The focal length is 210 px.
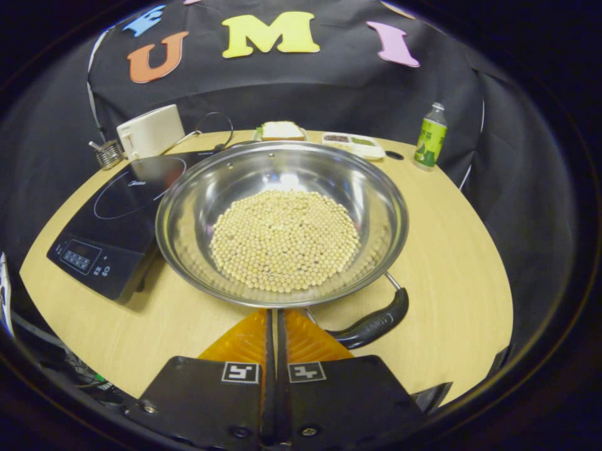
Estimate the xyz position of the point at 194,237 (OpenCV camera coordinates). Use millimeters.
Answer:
(-116, 14, 200)

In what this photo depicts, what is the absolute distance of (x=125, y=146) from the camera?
362 millimetres

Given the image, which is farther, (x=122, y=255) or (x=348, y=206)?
(x=348, y=206)

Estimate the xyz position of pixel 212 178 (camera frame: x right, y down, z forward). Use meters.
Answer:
(-0.118, -0.074, 0.249)

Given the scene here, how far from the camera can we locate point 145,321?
0.486ft

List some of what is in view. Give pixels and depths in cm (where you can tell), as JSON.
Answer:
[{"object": "pot", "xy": [283, 219], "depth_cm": 24.9}, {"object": "table", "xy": [445, 276]}]

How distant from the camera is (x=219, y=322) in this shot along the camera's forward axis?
0.165m

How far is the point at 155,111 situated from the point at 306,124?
523 millimetres

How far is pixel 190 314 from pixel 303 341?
0.452ft

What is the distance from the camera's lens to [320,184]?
0.929ft

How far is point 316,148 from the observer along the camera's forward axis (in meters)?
0.276

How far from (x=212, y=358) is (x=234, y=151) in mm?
279

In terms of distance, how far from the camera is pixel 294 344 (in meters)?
0.094

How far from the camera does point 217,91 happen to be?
0.557 metres

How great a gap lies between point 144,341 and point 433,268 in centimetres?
35.8

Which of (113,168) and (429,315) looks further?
(113,168)

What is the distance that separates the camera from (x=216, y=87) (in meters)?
0.542

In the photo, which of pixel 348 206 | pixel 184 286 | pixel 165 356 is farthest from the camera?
pixel 348 206
